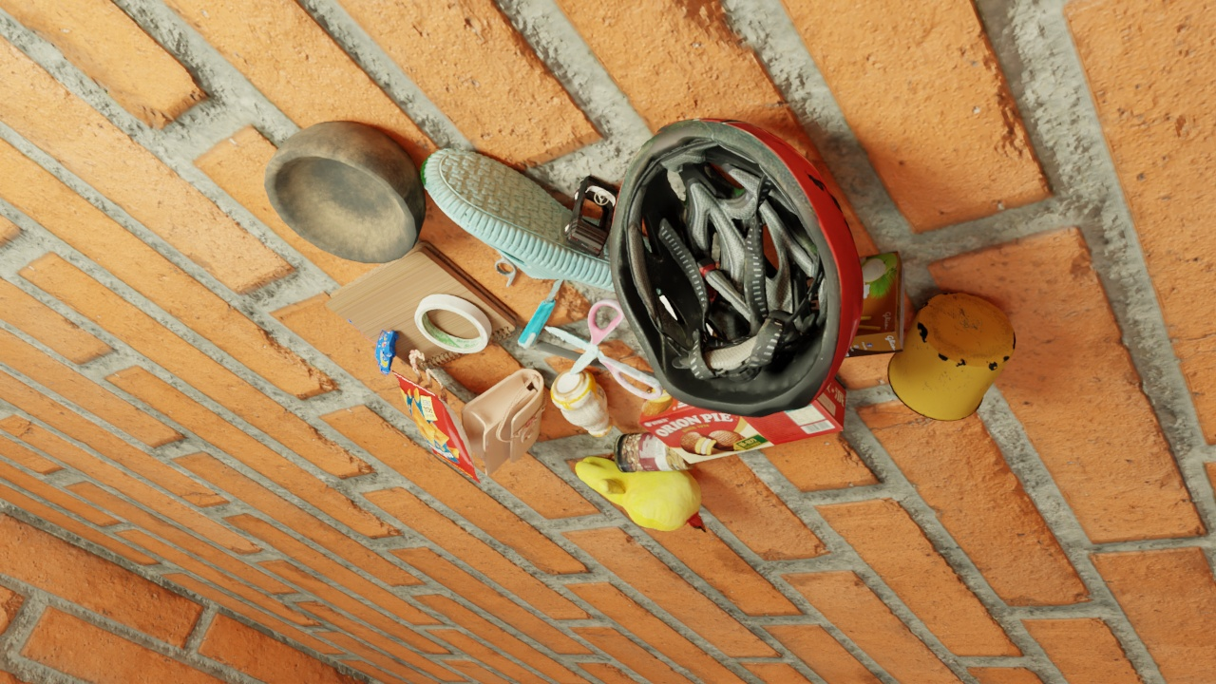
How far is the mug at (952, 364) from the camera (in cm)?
89.0
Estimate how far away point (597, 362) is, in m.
1.111
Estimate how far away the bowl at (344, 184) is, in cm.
90.1
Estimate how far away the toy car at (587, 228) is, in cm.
84.0
